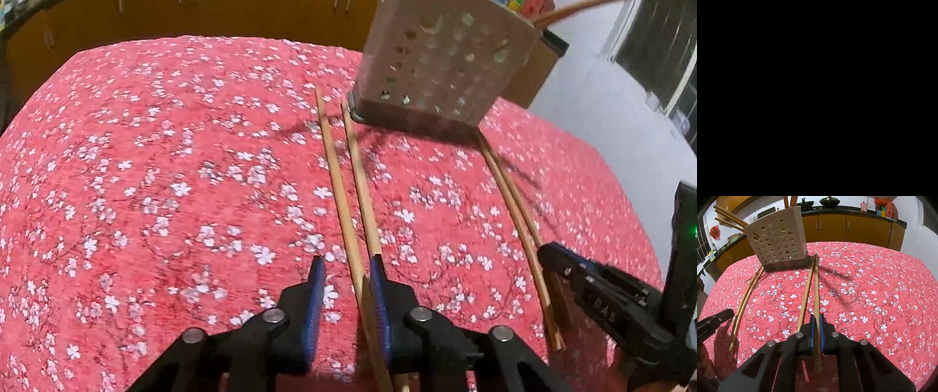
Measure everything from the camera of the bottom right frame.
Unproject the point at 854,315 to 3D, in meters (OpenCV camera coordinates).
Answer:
(0.054, 0.031, 0.126)

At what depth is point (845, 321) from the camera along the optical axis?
0.12 meters

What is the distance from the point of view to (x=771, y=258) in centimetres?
19.4

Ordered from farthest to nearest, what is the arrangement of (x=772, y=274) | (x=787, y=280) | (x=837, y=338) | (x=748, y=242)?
(x=748, y=242), (x=772, y=274), (x=787, y=280), (x=837, y=338)

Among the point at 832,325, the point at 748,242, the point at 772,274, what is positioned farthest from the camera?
the point at 748,242

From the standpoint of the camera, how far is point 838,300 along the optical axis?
14.6cm

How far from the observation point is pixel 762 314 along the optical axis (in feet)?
0.47

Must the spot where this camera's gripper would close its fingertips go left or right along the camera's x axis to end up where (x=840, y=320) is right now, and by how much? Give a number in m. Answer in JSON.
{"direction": "right", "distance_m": 0.031}

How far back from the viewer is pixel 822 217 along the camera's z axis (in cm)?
89.9

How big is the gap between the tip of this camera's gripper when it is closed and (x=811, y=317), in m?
0.02

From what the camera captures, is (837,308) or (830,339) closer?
(830,339)

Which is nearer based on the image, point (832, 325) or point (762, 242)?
point (832, 325)

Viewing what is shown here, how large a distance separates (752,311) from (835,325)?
0.514ft

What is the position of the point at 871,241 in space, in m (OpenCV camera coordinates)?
(0.844, -0.831, 1.100)

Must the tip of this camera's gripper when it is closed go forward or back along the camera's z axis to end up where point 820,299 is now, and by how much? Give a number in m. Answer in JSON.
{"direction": "forward", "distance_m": 0.022}

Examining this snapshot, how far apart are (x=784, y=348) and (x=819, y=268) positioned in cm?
17.8

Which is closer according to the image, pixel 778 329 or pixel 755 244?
pixel 778 329

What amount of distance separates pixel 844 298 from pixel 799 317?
77 millimetres

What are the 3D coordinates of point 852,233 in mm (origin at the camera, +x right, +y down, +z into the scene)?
(504, -871, 1056)

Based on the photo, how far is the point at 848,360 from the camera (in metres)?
0.05

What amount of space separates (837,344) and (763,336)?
0.12 meters

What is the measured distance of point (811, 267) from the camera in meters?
0.21

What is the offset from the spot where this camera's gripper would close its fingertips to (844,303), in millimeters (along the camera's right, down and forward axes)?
(42, -22, 12)

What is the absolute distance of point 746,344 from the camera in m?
0.11

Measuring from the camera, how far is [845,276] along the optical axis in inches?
7.09

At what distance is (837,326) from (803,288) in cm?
9.1

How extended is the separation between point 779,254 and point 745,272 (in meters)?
0.19
